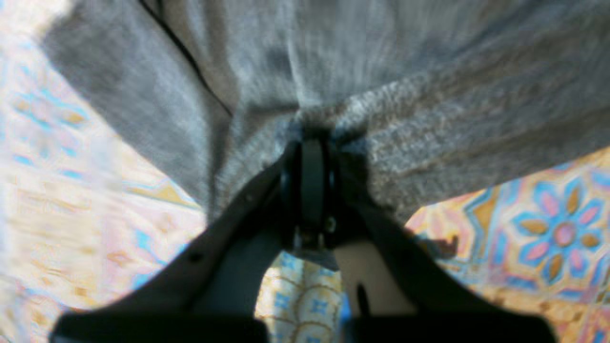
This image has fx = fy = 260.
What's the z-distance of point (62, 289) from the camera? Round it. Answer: 21 cm.
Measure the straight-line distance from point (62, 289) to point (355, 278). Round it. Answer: 26 cm.
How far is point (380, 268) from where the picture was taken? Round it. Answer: 6 cm.
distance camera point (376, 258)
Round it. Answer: 7 cm.
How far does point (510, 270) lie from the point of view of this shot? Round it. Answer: 17 cm.
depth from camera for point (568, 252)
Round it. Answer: 16 cm.
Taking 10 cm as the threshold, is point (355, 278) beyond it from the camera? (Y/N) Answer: N.
